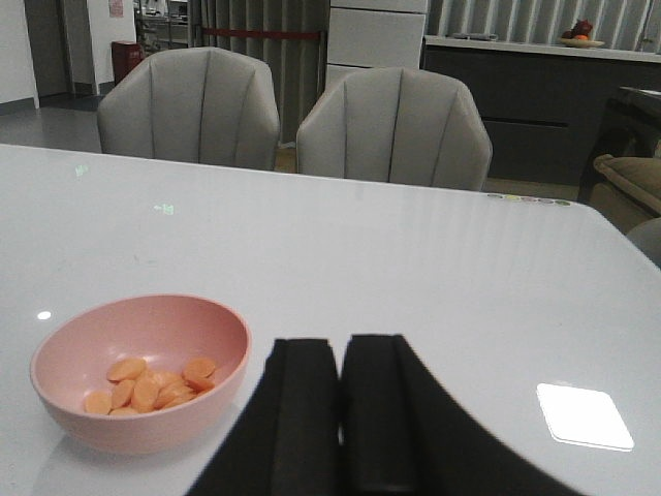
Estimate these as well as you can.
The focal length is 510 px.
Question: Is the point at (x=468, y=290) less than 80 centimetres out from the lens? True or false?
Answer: True.

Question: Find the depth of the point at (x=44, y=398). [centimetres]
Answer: 28.9 centimetres.

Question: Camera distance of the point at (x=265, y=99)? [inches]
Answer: 51.4 inches.

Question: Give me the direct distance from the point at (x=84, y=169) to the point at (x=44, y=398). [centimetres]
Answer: 64.7 centimetres.

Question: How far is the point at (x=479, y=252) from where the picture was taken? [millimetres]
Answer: 649 millimetres.

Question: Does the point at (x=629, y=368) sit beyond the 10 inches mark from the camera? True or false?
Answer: True.

